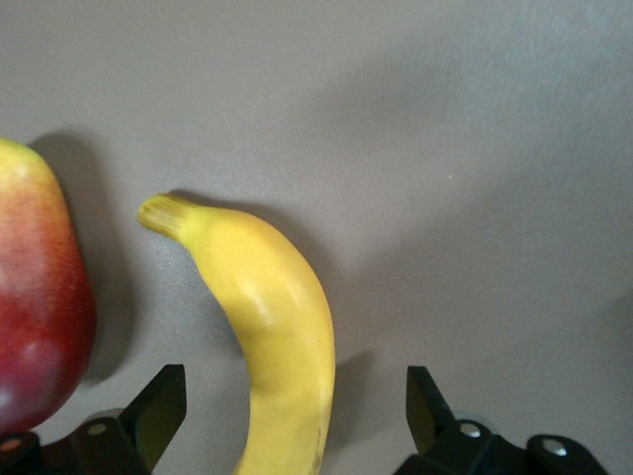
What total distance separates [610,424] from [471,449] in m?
0.132

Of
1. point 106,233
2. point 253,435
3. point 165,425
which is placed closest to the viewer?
point 165,425

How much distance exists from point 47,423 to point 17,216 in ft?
0.409

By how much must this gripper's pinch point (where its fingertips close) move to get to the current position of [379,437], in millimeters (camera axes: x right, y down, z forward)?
(40, 35, 24)

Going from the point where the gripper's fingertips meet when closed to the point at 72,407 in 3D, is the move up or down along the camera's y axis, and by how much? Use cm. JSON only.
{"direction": "down", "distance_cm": 2.4}

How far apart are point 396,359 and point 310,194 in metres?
0.087

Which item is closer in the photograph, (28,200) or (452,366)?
(28,200)

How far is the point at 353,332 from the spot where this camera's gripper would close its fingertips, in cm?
3.6

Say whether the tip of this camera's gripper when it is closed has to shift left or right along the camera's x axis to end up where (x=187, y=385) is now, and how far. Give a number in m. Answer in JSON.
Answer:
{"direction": "left", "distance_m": 0.056}

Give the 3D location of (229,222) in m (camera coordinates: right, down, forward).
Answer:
(-0.035, -0.008, 0.150)

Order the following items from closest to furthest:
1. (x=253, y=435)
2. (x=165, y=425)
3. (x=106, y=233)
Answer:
(x=165, y=425)
(x=253, y=435)
(x=106, y=233)

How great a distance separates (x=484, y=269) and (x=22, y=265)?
185mm

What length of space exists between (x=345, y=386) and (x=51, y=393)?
124 millimetres

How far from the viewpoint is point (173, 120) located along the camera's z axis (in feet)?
0.552

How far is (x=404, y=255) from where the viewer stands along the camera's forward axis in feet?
0.563

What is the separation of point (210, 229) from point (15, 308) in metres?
0.074

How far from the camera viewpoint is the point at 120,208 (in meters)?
0.177

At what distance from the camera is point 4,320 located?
0.444 ft

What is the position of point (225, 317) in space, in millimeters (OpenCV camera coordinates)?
(-45, 36, 183)

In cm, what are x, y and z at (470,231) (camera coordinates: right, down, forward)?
(6.6, -0.5, 16.8)

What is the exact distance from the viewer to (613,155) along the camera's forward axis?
158 mm

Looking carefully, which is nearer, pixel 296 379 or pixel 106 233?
pixel 296 379

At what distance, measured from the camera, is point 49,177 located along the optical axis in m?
0.152

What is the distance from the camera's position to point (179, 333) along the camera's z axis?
186 millimetres

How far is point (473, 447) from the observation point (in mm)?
98

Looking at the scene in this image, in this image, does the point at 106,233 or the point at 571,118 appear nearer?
the point at 571,118

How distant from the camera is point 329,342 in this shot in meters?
0.148
